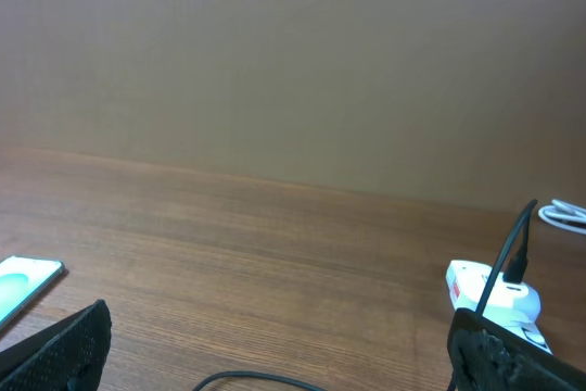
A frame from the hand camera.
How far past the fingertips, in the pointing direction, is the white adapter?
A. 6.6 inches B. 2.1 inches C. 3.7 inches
A
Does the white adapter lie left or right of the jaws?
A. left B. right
B
